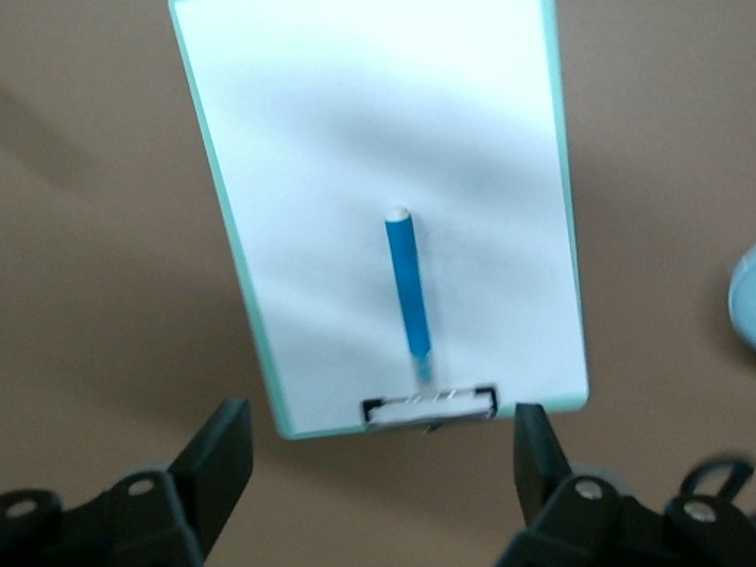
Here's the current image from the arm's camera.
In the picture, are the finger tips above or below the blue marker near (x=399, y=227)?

below

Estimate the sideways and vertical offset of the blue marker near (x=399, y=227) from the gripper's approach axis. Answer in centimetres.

0.3 cm to the left / 3.5 cm up

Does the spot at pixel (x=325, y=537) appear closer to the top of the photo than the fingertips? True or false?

false

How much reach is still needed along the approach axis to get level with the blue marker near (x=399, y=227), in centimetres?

19.1 cm

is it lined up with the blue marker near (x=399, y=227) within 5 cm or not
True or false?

true

